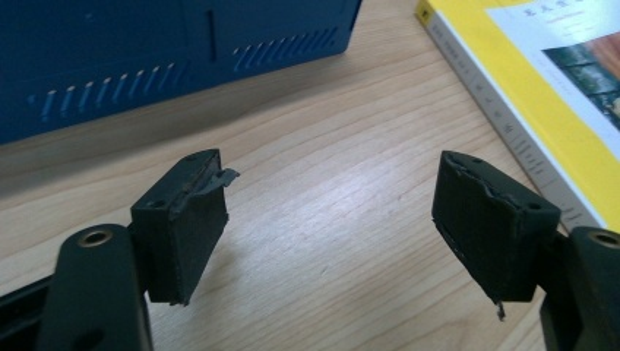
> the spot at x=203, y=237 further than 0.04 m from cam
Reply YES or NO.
YES.
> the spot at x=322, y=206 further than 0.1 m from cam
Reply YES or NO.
YES.
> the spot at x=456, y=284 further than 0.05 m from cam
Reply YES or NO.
YES.
